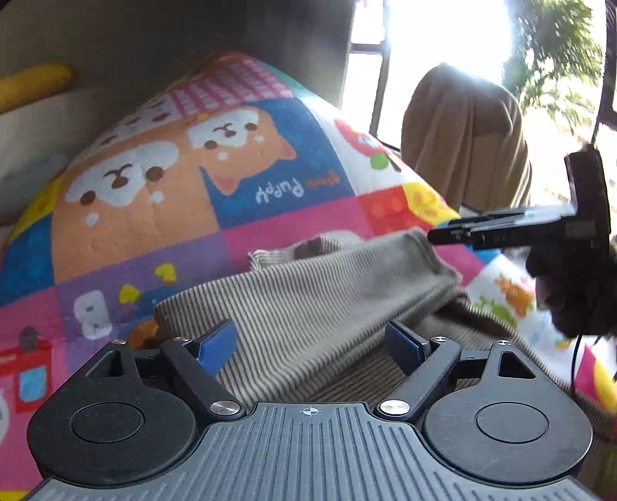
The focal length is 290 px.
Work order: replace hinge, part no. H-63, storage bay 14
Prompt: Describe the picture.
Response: A striped garment lies on a bright cartoon-print blanket, with a gripper in the foreground, a dark robotic device at the right and a window behind.

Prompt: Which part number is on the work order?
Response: The part number is H-63.

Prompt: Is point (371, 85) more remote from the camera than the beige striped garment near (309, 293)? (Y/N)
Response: Y.

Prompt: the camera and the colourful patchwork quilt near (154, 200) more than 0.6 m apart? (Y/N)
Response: N.

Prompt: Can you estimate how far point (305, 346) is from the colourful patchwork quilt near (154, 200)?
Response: 0.226 m.

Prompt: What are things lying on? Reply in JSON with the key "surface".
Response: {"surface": "a colourful blanket with cartoon prints"}

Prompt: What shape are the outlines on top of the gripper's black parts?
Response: Round, like circles

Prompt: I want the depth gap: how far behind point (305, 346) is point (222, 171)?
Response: 0.118 m.

